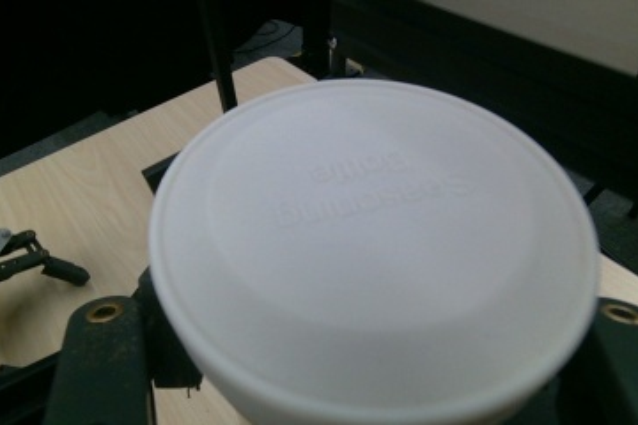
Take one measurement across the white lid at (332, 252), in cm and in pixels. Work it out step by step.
Real size ≈ 8.4 cm
Endpoints: (149, 252), (599, 252)
Apparent size = 599 − 149 = 450 px
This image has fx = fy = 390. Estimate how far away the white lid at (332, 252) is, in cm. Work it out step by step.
Depth = focal length × real size ÷ apparent size = 390 × 8.4 ÷ 450 = 7.3 cm
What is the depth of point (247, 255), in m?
0.070
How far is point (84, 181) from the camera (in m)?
0.453
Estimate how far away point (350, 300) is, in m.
0.065
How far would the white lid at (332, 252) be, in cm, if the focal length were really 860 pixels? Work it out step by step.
Depth = focal length × real size ÷ apparent size = 860 × 8.4 ÷ 450 = 16.1 cm
